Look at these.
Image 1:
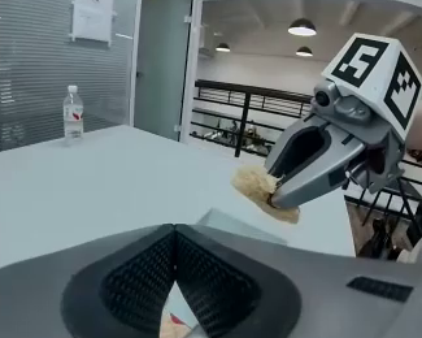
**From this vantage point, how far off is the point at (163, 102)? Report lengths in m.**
2.155

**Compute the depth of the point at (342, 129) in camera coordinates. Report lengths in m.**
0.181

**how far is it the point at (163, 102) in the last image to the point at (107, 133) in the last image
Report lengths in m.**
1.570

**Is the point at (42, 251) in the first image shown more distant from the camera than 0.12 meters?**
Yes.

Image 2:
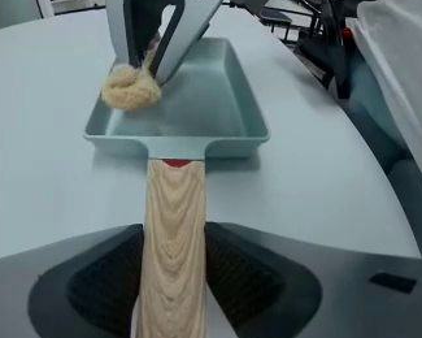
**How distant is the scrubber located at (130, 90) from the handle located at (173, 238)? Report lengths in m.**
0.108

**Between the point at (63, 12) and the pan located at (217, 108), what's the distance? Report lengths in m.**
2.559

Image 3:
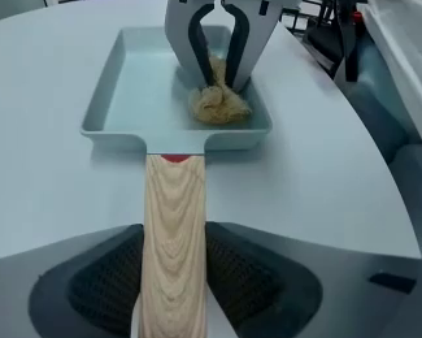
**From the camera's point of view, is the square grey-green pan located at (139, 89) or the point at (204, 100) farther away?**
square grey-green pan located at (139, 89)

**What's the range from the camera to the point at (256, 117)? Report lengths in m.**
0.186

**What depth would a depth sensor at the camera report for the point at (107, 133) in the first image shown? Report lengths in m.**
0.730

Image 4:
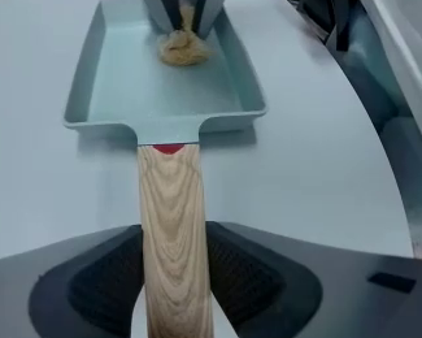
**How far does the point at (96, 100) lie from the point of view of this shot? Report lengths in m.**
0.161

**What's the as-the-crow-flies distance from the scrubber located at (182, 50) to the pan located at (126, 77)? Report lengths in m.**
0.067

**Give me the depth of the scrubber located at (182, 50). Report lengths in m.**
0.176

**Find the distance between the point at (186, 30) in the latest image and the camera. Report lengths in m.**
0.176

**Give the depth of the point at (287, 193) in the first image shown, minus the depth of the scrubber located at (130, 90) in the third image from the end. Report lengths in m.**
0.049

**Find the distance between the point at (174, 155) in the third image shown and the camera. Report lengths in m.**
0.125

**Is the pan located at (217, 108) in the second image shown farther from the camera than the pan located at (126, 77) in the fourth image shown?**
Yes.

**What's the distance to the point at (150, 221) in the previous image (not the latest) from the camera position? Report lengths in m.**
0.106

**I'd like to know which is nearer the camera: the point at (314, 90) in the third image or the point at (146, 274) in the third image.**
point at (146, 274) in the third image

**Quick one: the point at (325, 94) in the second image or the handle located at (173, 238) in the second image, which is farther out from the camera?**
point at (325, 94) in the second image

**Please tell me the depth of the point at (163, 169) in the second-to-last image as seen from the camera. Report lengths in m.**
0.120

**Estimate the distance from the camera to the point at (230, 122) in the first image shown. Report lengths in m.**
2.625

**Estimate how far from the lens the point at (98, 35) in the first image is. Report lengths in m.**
0.944

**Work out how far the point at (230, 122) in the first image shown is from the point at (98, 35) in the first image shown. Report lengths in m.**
1.969

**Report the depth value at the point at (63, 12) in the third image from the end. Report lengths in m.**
1.331

